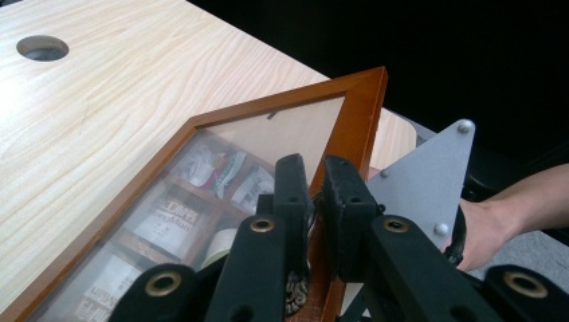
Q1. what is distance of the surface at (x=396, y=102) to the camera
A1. About 71.5 cm

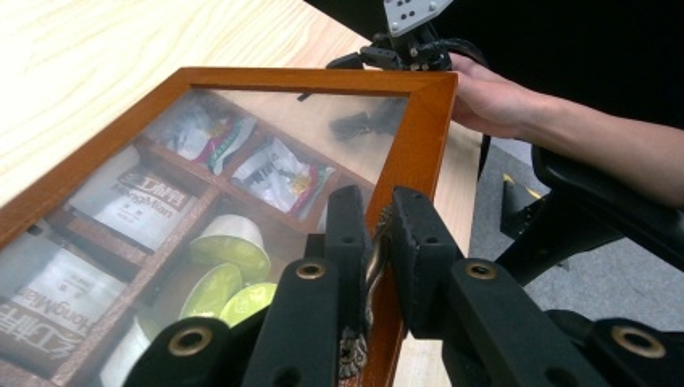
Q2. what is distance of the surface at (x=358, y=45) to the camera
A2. About 47.6 cm

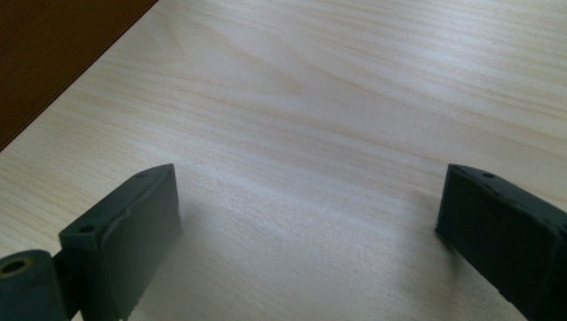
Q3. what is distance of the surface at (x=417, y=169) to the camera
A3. About 11.0 cm

